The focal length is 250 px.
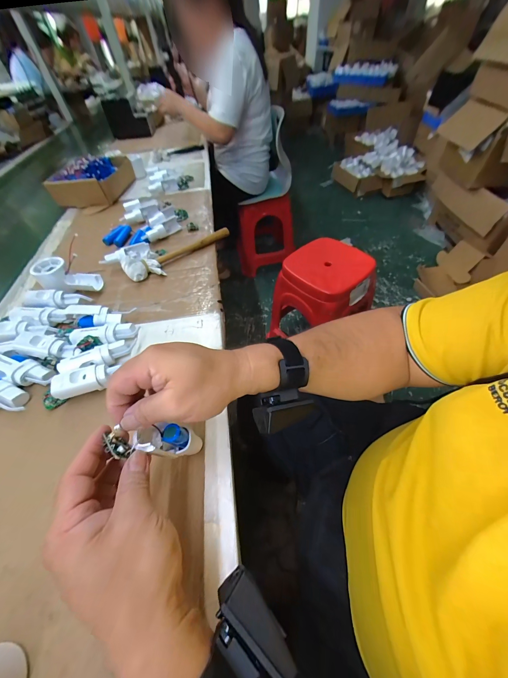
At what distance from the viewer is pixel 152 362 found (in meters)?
0.211

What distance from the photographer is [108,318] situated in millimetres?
426

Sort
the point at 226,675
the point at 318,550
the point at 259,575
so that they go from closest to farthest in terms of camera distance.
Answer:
the point at 226,675 → the point at 318,550 → the point at 259,575

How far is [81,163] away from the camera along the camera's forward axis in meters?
0.769

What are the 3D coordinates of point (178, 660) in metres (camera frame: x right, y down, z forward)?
(-0.047, 0.198, 0.154)

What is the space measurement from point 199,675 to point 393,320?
0.336 metres

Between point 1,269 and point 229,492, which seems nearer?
point 229,492

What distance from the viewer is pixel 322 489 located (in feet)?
1.292

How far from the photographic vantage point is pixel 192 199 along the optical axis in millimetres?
773

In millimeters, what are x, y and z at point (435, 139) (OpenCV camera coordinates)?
(1314, -1437, 1813)

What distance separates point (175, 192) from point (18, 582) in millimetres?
894

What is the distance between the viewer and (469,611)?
173 millimetres

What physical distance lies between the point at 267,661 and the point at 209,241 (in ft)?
2.028

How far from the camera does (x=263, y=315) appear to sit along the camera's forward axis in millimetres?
1455

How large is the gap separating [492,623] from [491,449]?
0.349 ft

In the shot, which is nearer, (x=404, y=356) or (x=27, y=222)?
(x=404, y=356)

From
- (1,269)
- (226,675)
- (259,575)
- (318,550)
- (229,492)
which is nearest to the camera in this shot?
(226,675)

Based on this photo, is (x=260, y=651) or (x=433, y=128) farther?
(x=433, y=128)

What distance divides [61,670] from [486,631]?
32.1cm

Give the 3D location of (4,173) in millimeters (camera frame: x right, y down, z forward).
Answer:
(-1172, -776, 1181)

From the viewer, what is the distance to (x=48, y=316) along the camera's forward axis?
0.431 m

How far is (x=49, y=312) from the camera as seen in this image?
0.436 m

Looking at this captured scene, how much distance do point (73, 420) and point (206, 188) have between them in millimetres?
755
